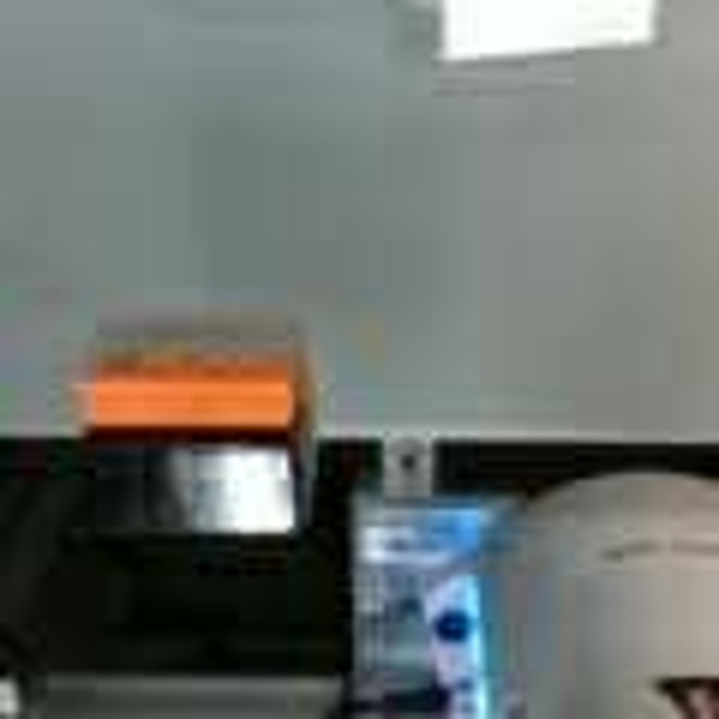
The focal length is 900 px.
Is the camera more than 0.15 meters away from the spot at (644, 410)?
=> Yes.
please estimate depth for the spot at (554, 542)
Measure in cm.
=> Approx. 37.7 centimeters.
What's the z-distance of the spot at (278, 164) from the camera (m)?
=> Approx. 0.224 meters.
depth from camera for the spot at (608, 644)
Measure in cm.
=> Approx. 33.3 centimeters.
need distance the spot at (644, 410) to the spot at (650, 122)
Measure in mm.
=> Approx. 79 millimeters.
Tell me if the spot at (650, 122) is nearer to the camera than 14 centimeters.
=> No.
